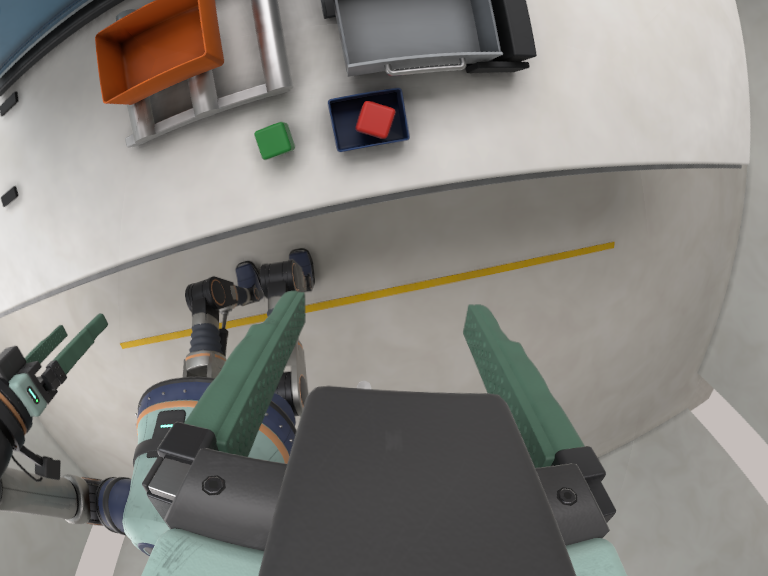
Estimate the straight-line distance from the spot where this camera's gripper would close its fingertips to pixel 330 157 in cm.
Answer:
46.3

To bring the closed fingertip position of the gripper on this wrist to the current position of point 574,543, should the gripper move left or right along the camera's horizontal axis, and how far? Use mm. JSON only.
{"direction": "right", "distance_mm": 33}

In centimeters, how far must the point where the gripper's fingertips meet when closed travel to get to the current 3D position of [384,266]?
135.6

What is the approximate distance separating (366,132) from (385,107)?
0.166ft

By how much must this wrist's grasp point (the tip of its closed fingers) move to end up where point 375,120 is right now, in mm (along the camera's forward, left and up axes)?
(316, 14, 274)

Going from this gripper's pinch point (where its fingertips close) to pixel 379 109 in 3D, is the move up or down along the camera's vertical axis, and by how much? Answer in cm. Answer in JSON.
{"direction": "up", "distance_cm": 29.1}

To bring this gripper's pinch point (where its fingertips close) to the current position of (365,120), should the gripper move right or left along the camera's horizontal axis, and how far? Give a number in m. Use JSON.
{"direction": "left", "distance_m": 0.030}

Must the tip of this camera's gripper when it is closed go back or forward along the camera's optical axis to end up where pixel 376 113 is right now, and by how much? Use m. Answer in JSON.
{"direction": "forward", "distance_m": 0.311}

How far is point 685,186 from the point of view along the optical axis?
1.494 metres

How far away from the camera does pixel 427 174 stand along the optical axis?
23.02 inches

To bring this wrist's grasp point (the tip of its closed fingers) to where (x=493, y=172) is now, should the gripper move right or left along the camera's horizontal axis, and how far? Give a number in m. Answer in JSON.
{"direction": "right", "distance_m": 0.207}

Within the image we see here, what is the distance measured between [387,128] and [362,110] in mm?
49

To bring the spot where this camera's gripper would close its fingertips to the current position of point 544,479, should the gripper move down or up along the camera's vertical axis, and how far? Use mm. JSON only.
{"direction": "down", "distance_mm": 26}

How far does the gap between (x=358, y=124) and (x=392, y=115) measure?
0.181 ft

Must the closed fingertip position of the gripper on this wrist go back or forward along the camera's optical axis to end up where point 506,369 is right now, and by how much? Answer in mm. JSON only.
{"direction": "back", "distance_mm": 56}

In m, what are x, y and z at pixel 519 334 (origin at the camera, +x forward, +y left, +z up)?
(1.785, -0.761, -0.261)

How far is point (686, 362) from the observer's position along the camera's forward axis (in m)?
2.266

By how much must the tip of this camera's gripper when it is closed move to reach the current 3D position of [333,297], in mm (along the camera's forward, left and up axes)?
(1389, 235, -31)

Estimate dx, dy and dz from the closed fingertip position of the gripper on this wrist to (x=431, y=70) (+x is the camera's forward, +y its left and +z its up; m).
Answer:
(0.270, -0.071, 0.343)

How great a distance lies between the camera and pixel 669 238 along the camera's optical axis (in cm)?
164.2
